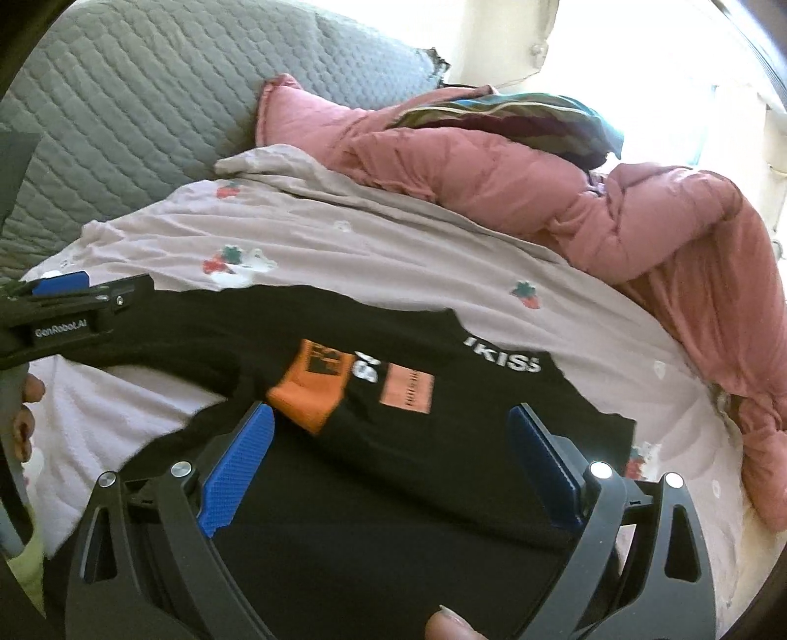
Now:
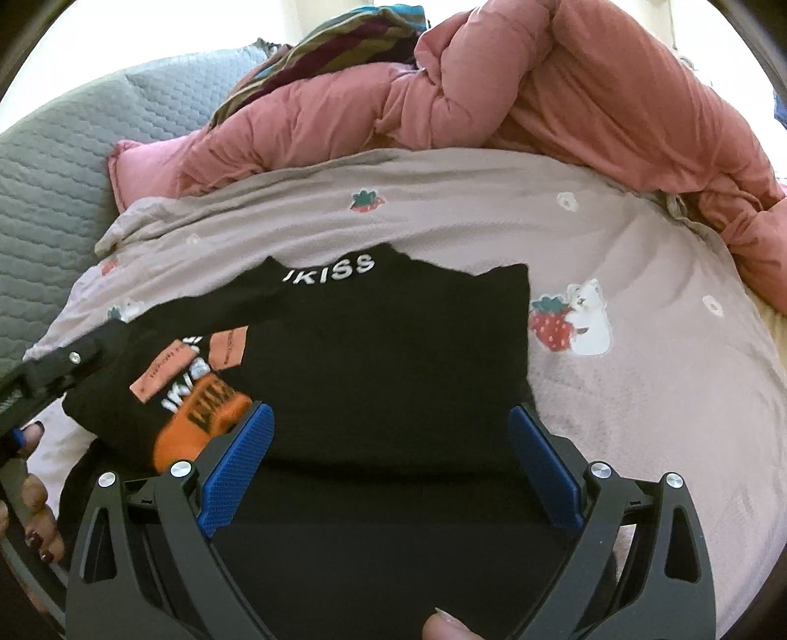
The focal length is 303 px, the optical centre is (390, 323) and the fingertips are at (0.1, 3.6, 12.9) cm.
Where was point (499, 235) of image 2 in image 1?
[613, 380]
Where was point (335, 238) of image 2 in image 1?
[505, 321]
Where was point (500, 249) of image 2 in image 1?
[611, 392]
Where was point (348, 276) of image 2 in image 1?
[521, 371]
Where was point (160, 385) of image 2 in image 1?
[327, 389]
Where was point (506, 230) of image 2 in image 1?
[619, 378]
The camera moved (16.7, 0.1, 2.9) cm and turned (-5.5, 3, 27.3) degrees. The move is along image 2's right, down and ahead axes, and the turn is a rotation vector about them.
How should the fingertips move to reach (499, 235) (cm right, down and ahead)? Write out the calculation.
Match in image 1: (613, 380)
Lens distortion: too large to triangulate
Estimated depth ≈ 31.1 cm
Right of the camera ≈ 12.1 cm
Down from the camera ≈ -9.8 cm
Offset = (right, down, depth) - fingertips = (12.1, -9.8, 31.1) - (0.1, 3.6, 12.9) = (12.0, -13.4, 18.2) cm
Between the fingers? no
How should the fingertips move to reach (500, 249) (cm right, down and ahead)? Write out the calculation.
Match in image 1: (611, 392)
Lens distortion: too large to triangulate
Estimated depth ≈ 29.7 cm
Right of the camera ≈ 11.6 cm
Down from the camera ≈ -7.8 cm
Offset = (right, down, depth) - fingertips = (11.6, -7.8, 29.7) - (0.1, 3.6, 12.9) = (11.5, -11.4, 16.8) cm
Between the fingers? no
